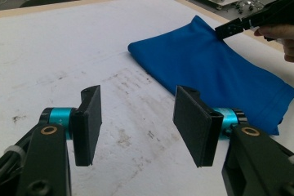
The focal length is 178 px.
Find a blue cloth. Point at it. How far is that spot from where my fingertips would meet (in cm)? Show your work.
Where the fingertips would meet: at (138, 101), depth ≈ 11.2 cm
Blue cloth: at (215, 73), depth ≈ 27.7 cm
Ahead = object depth − fingertip depth = 27.7 − 11.2 = 16.5 cm
Right of the fingertips ≈ 13.6 cm
Down from the fingertips ≈ -4.0 cm
Distance = √(ahead² + right² + down²) = √(16.5² + 13.6² + (-4.0)²) = 21.8 cm
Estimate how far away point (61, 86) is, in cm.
22.8
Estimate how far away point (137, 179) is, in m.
0.16
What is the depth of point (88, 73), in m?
0.25
